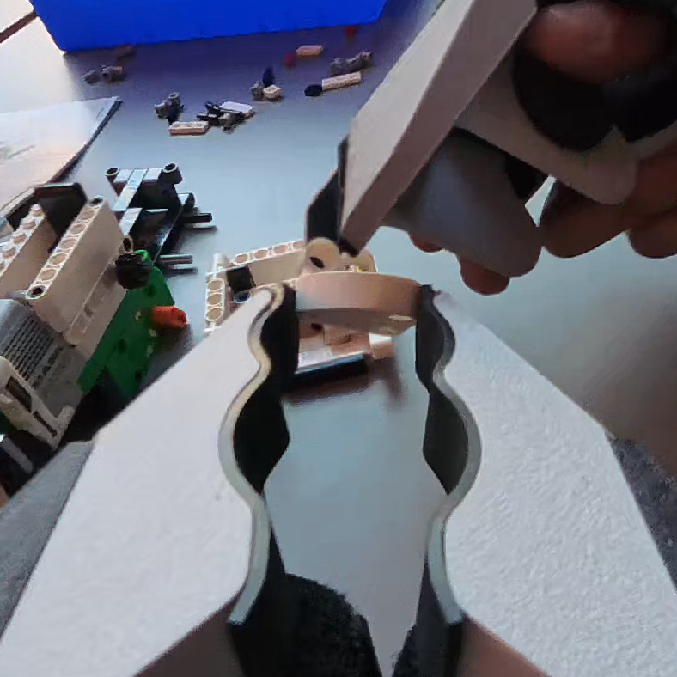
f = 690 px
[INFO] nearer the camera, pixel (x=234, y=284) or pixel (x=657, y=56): Pixel (x=657, y=56)
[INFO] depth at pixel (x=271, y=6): 499 millimetres
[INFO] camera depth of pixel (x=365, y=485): 222 millimetres
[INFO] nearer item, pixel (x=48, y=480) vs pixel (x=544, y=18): Pixel (x=48, y=480)
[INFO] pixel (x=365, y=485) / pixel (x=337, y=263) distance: 94 millimetres
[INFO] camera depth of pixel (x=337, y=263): 154 millimetres
